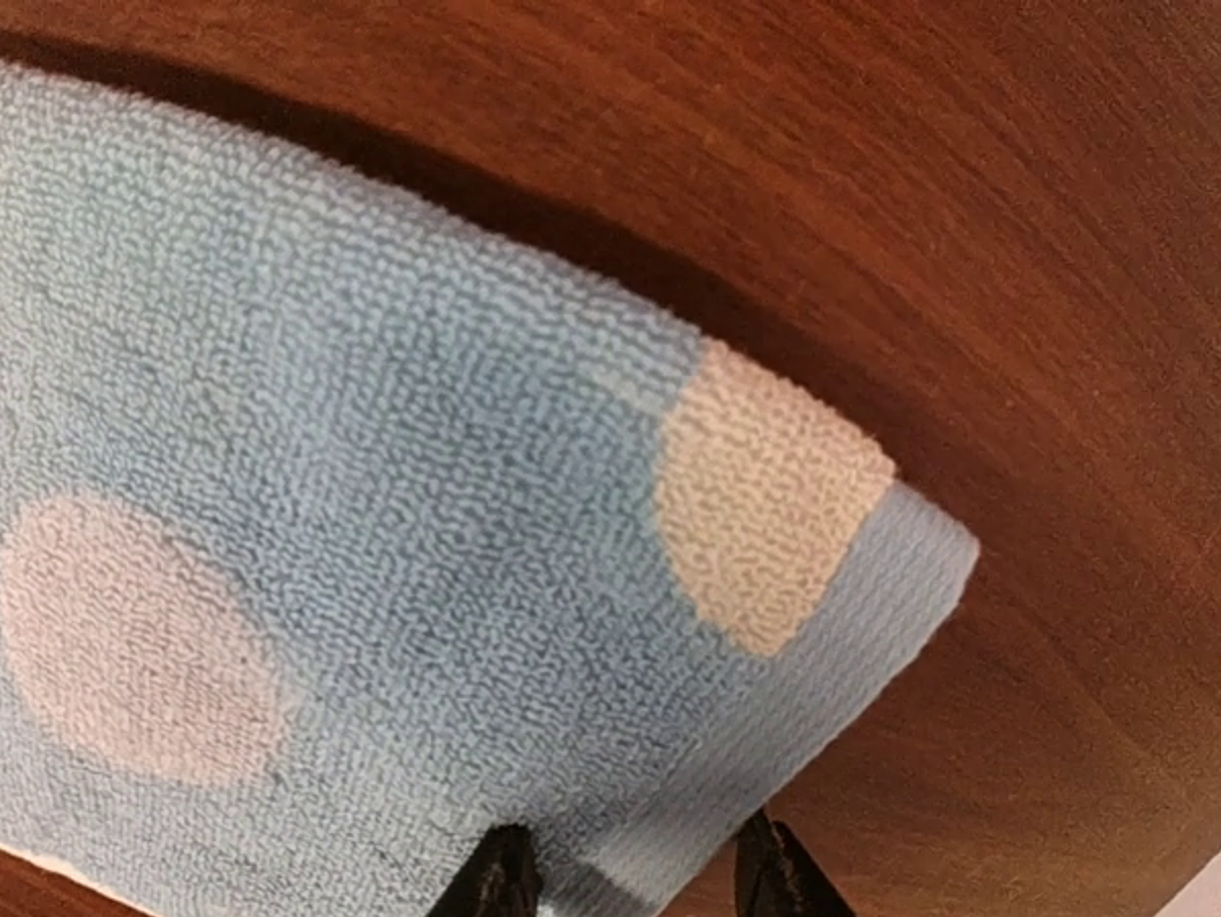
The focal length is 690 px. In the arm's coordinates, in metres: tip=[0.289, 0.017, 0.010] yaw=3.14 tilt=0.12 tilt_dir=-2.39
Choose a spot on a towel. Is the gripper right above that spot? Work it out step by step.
Towel: at (384, 542)
Spot straight below the gripper: (639, 854)
Error right in the image ~ -0.028 m
Error up in the image ~ 0.053 m
Image right, in the arm's axes = (cos(yaw), sin(yaw)) = (cos(3.14), sin(3.14)) = (-1.000, 0.002)
Image up, in the arm's axes = (-sin(yaw), cos(yaw)) = (-0.002, -1.000)
Move = error right * image right + error up * image up = -0.028 * (-1.000, 0.002) + 0.053 * (-0.002, -1.000) = (0.028, -0.053) m
Target = tip + move = (0.289, 0.017) + (0.028, -0.053) = (0.317, -0.036) m
Length of the move = sqrt(0.028**2 + (-0.053)**2) = 0.060 m
Lined up (within 0.02 m)? 0.060 >= 0.02, so no
